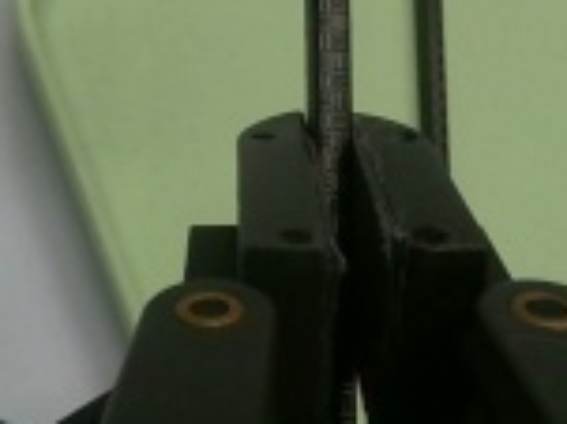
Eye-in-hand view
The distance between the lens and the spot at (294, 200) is 9 cm.
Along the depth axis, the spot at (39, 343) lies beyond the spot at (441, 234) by 8 cm.
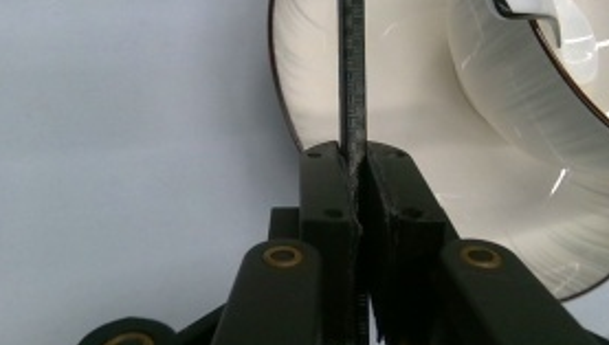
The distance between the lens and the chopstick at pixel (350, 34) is 10 cm.
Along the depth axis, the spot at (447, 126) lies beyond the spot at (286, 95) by 4 cm.
